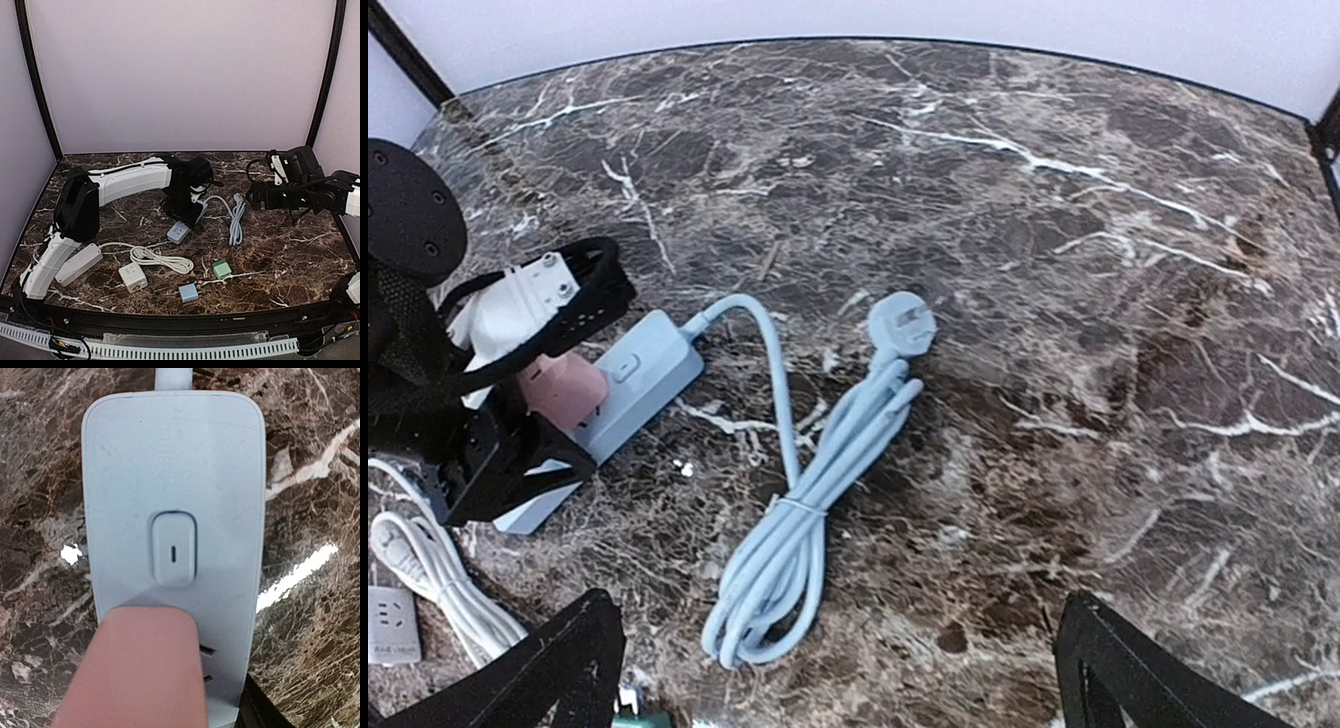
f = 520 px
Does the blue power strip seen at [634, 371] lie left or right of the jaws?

left

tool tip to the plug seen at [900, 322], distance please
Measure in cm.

~20.3 cm

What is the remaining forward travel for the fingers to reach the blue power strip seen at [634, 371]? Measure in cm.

~19.6 cm

